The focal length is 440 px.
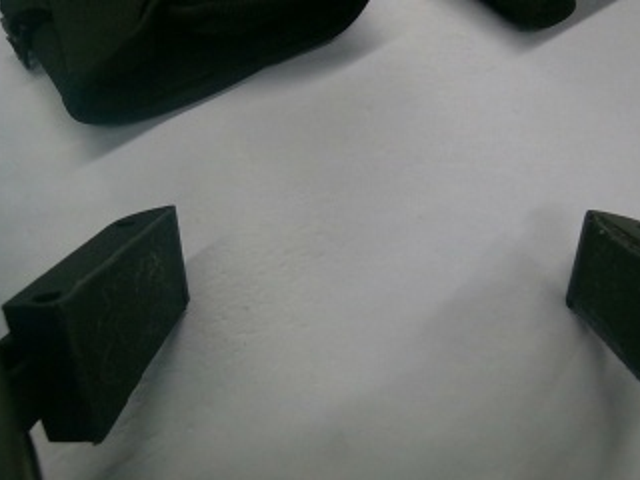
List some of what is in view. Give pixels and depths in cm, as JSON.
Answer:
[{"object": "black glove cuff", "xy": [175, 51], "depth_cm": 12.1}]

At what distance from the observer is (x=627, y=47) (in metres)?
0.129

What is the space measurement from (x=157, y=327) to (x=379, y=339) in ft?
0.150

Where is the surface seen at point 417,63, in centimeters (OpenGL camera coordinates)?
(3.0, 5.4, -13.0)

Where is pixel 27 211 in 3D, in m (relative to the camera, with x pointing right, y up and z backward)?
(-0.073, 0.007, -0.113)

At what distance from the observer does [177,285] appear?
9.2cm

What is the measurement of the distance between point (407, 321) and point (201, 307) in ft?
0.154

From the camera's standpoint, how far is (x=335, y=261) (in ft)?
0.341

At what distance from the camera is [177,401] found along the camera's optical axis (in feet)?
0.303

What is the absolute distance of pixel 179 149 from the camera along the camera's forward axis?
0.119 meters

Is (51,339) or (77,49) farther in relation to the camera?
(77,49)

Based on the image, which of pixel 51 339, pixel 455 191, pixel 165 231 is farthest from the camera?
pixel 455 191

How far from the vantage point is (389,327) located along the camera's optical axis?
97 mm

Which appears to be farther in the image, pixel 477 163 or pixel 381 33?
pixel 381 33

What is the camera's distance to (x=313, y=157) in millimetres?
117

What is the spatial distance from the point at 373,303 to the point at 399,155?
42 mm

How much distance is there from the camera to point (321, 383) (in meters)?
0.093
